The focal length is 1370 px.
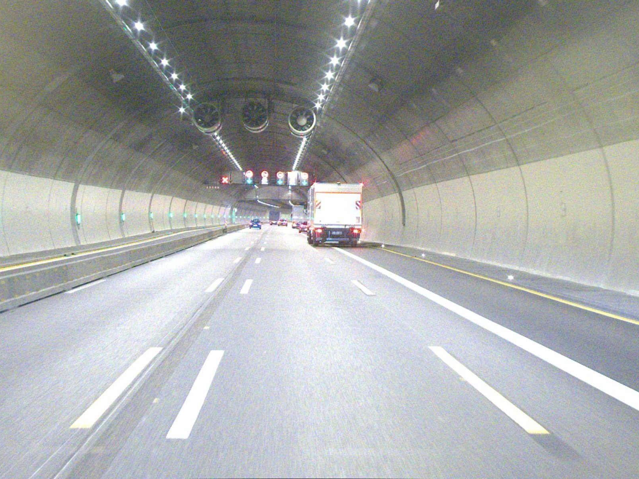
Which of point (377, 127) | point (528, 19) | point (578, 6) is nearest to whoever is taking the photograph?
point (578, 6)

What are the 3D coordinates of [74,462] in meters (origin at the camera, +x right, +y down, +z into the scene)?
(-1.52, 1.37, 8.45)

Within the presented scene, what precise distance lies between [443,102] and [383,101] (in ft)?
41.4

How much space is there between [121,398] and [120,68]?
129ft

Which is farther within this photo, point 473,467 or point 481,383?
point 481,383

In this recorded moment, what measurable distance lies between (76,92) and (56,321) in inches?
1179

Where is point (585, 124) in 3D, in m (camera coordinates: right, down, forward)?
(5.92, -2.54, 30.57)

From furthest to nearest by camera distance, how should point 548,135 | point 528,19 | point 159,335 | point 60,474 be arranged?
point 548,135
point 528,19
point 159,335
point 60,474

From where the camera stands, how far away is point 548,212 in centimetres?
3756

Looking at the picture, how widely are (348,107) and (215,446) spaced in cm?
6127

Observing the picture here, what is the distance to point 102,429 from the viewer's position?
9811 millimetres

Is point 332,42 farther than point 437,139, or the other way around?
point 437,139

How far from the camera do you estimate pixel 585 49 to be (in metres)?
26.7

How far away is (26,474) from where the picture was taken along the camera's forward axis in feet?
26.1

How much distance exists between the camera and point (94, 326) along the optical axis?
61.2 ft

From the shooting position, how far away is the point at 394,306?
23.4 m

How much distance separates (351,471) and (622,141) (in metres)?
21.0

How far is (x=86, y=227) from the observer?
65471 millimetres

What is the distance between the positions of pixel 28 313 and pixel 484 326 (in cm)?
694

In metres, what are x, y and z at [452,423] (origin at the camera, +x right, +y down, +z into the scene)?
(0.99, 1.35, 10.16)

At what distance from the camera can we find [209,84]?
6610cm

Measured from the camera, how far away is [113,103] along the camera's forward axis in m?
56.3

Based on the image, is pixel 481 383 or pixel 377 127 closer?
pixel 481 383
